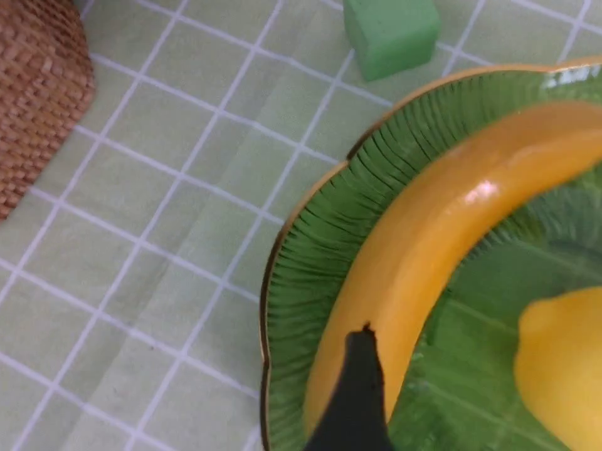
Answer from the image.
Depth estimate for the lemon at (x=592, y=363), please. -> 19.1 centimetres
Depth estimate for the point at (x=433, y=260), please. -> 20.3 centimetres
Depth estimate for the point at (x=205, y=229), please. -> 28.4 centimetres
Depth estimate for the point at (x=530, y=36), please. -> 28.9 centimetres
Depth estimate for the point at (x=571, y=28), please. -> 28.8 centimetres
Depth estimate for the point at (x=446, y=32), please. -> 29.5 centimetres
